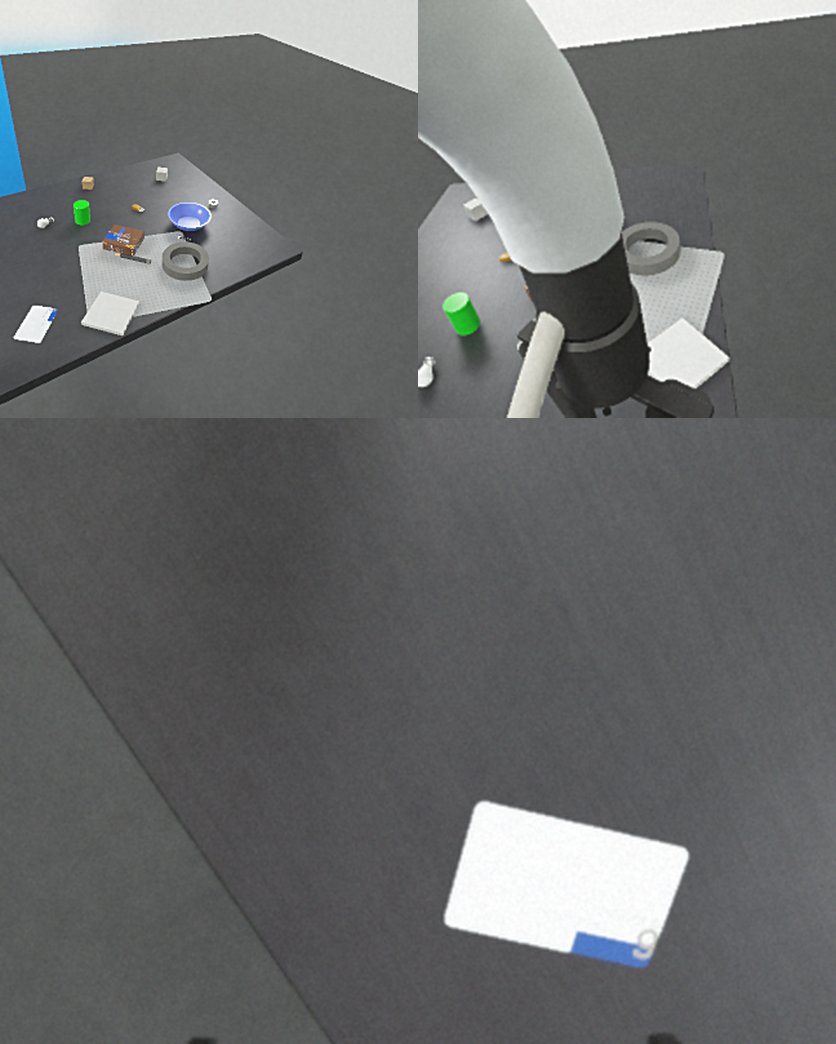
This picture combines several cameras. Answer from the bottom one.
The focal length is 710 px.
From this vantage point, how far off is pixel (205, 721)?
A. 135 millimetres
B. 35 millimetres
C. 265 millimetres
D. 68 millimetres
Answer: C
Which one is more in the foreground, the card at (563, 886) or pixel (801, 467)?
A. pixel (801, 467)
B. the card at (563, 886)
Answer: A
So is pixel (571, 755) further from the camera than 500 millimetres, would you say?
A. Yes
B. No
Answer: B
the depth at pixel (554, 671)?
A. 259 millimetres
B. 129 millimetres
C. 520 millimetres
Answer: A
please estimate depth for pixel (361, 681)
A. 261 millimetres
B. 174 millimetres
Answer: A
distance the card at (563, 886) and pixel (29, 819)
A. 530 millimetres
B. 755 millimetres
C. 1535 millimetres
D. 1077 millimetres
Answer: D
